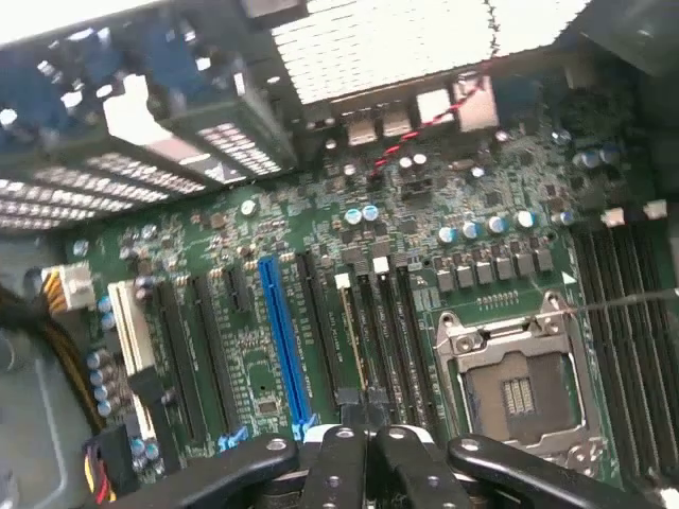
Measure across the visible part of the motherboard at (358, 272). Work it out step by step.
Physical size ≈ 28.2 cm
Edges: (71, 262), (580, 280)
Size in pixels = √((580 - 71)² + (280 - 262)²) = 509 px
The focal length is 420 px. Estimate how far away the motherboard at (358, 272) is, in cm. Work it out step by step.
Distance = focal length × physical size / size in pixels = 420 × 28.2 / 509 = 23.3 cm
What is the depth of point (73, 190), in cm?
16.9
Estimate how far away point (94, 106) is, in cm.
12.1
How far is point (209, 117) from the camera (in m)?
0.127
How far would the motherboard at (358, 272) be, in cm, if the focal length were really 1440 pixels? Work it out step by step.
Distance = focal length × physical size / size in pixels = 1440 × 28.2 / 509 = 79.8 cm
